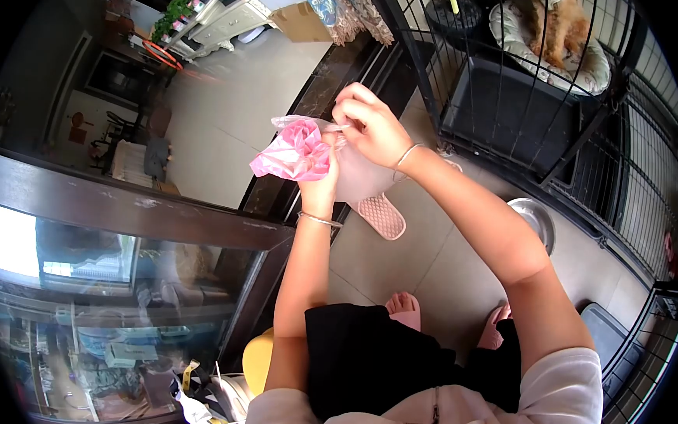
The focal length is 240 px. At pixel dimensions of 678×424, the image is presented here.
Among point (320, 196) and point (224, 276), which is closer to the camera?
point (320, 196)

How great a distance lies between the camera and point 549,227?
0.42 metres

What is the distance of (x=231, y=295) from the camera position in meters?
0.90

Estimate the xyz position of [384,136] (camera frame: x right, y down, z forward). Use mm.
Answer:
(53, -87, 264)

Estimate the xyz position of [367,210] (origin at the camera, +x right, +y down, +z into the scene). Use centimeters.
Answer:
(8.1, -0.3, 68.0)

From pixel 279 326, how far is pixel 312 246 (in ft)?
0.44

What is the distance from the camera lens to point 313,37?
2.990 feet

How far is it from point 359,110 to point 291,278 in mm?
235

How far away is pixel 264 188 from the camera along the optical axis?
89.5cm

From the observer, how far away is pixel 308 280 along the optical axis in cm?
31.3

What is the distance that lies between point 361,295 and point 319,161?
0.52 meters

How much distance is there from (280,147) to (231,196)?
83.5 cm

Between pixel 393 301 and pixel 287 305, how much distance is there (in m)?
0.37

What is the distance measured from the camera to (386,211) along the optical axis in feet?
2.20

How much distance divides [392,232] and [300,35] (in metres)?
1.01

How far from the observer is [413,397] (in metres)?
0.22

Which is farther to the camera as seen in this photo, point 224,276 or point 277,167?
point 224,276

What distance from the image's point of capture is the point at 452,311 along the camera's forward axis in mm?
553

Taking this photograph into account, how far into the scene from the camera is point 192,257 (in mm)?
837

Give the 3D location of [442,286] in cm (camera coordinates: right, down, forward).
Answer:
(28.4, 20.3, 58.7)

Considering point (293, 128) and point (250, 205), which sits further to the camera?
point (250, 205)
